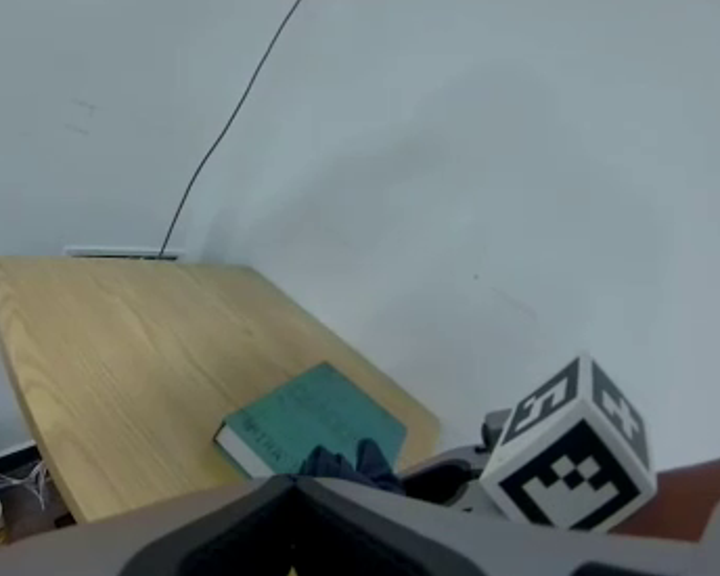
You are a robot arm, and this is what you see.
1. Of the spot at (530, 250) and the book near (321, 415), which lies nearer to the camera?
The book near (321, 415) is the nearer one.
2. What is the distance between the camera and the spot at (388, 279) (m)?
The camera is 0.698 meters from the spot at (388, 279).
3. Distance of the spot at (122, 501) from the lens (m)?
Depth: 0.160 meters.
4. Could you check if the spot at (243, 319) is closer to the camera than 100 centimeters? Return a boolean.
true
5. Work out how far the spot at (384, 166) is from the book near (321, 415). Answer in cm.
approx 54.3 centimeters
